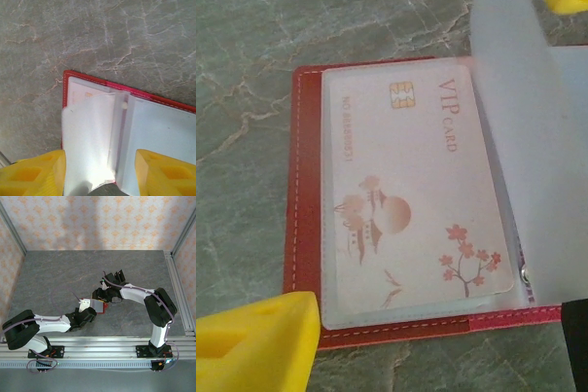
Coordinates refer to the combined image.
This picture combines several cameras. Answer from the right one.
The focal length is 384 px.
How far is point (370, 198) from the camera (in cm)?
12.9
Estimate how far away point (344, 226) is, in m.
0.126
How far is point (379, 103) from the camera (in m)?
0.144
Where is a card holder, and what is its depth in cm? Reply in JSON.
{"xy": [303, 217], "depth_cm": 13.1}
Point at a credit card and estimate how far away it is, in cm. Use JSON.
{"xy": [410, 217], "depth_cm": 12.6}
